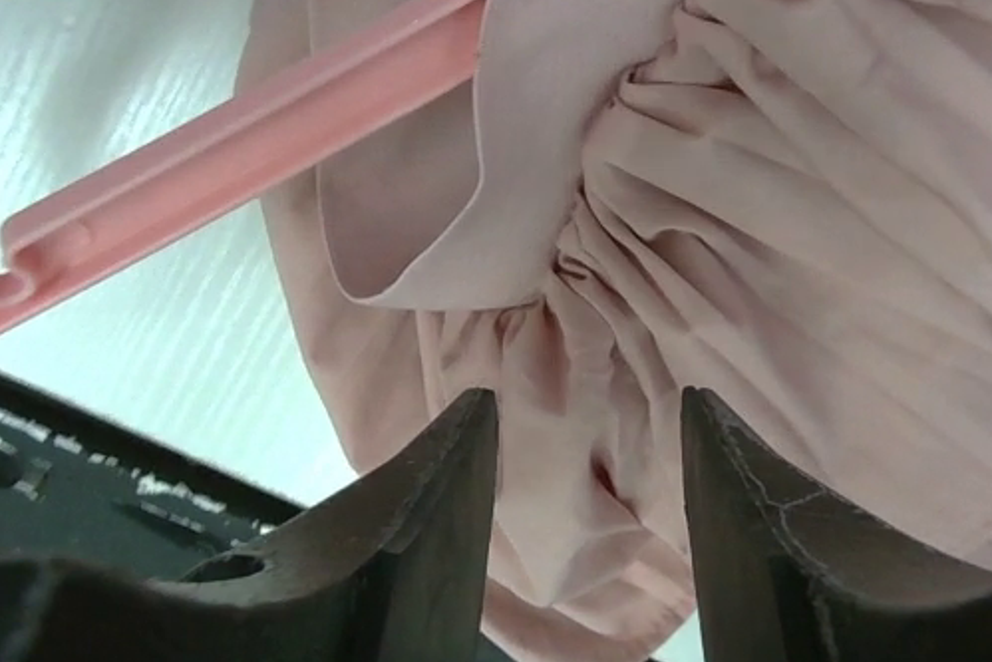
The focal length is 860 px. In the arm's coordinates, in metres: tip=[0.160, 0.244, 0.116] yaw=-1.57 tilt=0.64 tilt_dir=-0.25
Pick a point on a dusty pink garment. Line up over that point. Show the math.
Dusty pink garment: at (913, 209)
Going straight down, the gripper lands at: (542, 310)
Gap right in the image: about 0.079 m
Gap up in the image: about 0.026 m
Image right, in the arm's axes = (cos(yaw), sin(yaw)) = (cos(-1.57), sin(-1.57)) = (0.001, -1.000)
Image up, in the arm's axes = (-sin(yaw), cos(yaw)) = (1.000, 0.001)
Move = gap right * image right + gap up * image up = 0.079 * (0.001, -1.000) + 0.026 * (1.000, 0.001) = (0.026, -0.079) m
Target = tip + move = (0.160, 0.244) + (0.026, -0.079) = (0.186, 0.165) m
Length of the move = sqrt(0.026^2 + (-0.079)^2) = 0.083 m
Lined up to begin with (within 0.02 m)? 0.083 >= 0.02, so no
